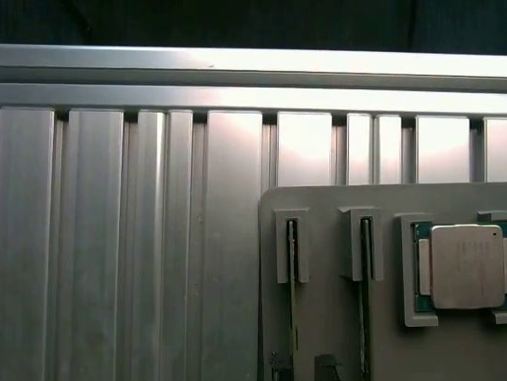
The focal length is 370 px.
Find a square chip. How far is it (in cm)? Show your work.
Pixel: (468, 265)
Opposite edges: (466, 225), (468, 308)
Size in pixels = sqrt((468 - 466)^2 + (308 - 225)^2) = 83 px
Real size: about 4.3 cm
Depth = focal length * real size / size in pixels = 370 * 4.3 / 83 = 19.2 cm
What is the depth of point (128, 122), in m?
0.212
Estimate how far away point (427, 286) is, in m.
0.187
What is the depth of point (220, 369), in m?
0.202
